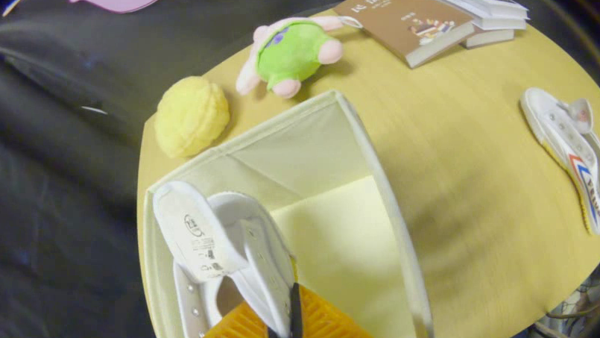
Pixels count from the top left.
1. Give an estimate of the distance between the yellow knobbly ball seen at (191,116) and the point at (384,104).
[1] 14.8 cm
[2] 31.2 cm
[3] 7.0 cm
[2] 31.2 cm
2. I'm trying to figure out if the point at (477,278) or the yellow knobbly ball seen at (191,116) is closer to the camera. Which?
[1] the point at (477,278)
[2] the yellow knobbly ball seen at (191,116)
[1] the point at (477,278)
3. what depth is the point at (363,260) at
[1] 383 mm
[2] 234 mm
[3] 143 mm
[2] 234 mm
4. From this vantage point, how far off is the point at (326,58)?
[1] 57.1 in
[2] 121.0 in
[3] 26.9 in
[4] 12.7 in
[4] 12.7 in
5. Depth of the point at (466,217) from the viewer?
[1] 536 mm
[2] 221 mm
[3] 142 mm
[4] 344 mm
[2] 221 mm
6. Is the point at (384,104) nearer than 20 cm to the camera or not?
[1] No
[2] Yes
[1] No
